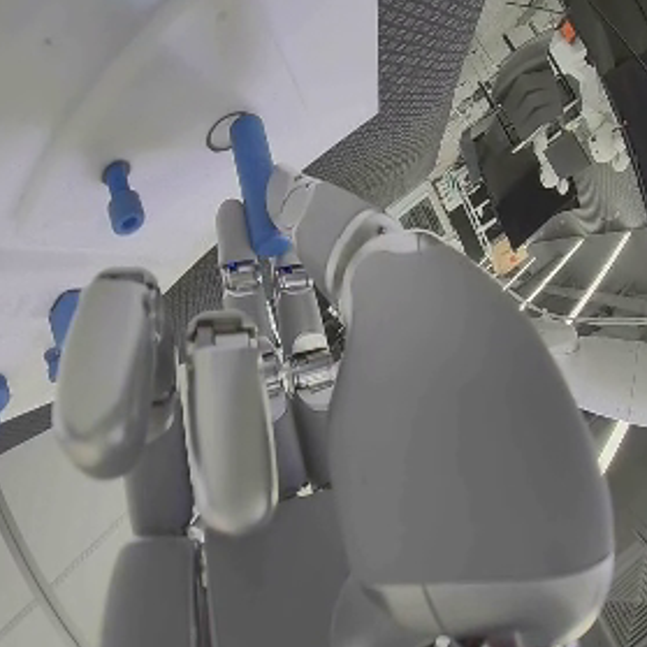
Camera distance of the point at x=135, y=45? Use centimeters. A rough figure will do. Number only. 7
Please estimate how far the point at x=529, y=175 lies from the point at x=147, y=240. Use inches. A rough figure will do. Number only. 100
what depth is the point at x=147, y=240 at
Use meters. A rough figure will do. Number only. 0.16
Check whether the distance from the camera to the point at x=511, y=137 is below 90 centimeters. Nope
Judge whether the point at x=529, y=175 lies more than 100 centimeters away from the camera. Yep
